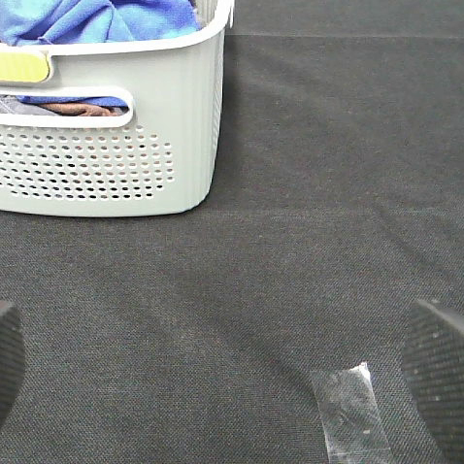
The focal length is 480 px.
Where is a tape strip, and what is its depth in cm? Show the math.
Position in the image: (356, 440)
Edge pixels: (322, 424), (378, 412)
Size in pixels = √((378 - 322)² + (424 - 412)²) = 57 px
True size ≈ 4.3 cm
Distance = focal length × true size / size in pixels = 480 × 4.3 / 57 = 36.2 cm
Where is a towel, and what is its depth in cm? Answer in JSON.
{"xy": [24, 21], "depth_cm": 50.7}
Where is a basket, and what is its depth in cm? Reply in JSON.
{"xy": [143, 162], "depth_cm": 40.6}
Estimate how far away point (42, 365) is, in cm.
37.2
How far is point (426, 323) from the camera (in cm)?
11.2
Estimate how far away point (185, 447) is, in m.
0.334
